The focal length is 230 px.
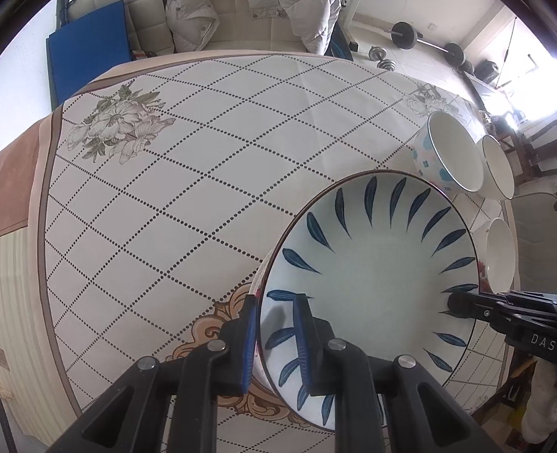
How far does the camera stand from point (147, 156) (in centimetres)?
23.1

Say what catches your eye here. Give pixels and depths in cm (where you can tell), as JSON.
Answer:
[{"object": "sofa", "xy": [234, 17]}, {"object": "blue-flowered bowl", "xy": [449, 153], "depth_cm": 27.1}, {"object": "dark-rimmed white bowl", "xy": [498, 168]}]

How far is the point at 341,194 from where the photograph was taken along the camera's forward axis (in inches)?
5.12

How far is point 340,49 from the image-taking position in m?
1.037

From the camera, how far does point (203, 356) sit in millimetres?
66

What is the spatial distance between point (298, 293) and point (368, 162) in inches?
8.02

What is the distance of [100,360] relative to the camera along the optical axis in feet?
0.594

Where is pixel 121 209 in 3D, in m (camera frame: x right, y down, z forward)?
(-0.178, -0.022, 0.217)

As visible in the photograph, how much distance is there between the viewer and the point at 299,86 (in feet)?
0.885

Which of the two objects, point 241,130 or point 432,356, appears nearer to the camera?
point 432,356

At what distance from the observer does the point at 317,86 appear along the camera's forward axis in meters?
0.273

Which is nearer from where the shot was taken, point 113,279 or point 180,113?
point 113,279

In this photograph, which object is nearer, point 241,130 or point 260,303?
point 260,303

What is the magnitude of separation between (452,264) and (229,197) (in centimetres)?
21.7

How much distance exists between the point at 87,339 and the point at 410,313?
34.4 cm

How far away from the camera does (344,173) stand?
0.253m

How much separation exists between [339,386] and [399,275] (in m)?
0.110

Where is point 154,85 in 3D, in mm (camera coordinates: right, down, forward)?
(-174, -204, 249)
